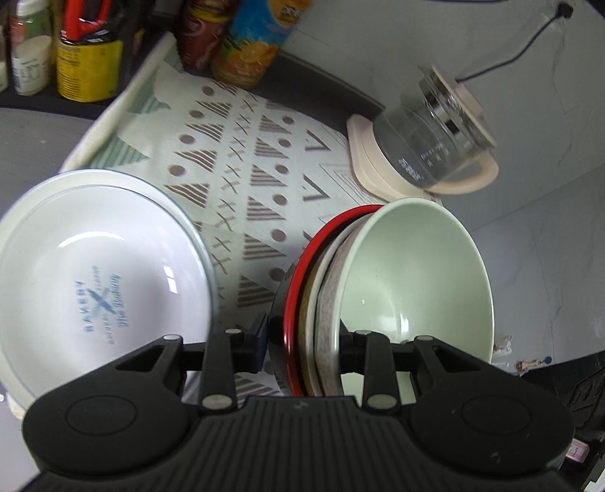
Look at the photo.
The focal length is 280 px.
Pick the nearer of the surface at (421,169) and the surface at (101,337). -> The surface at (101,337).
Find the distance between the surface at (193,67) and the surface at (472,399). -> About 43.4cm.
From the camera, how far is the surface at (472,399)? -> About 5.4cm.
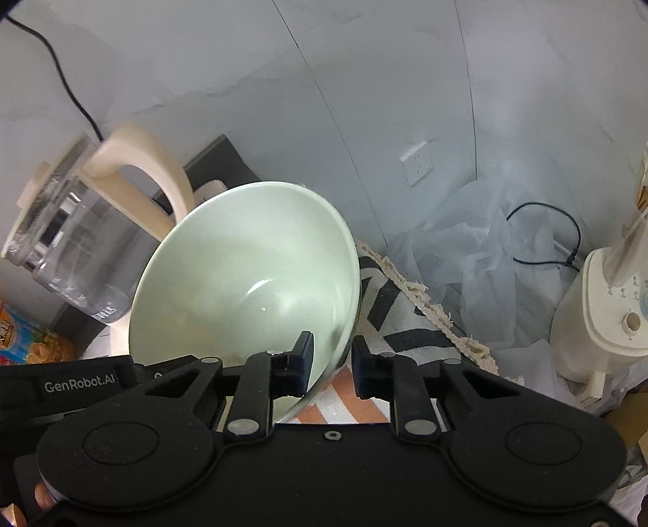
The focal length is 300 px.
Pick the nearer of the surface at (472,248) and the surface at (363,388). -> The surface at (363,388).
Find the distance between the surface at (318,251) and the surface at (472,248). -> About 59.6cm.
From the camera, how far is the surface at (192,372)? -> About 8.1cm.
